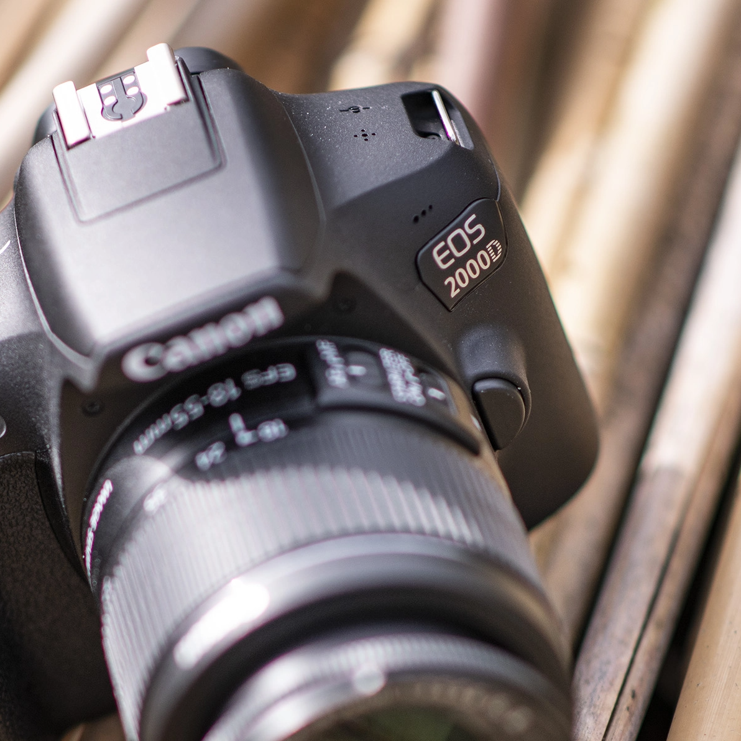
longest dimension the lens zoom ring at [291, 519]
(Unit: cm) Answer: It's about 6.3 cm long.
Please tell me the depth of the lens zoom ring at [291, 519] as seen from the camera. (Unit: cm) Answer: Maybe 31.1 cm.
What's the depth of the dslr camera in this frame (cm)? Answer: 31.8 cm from the camera.
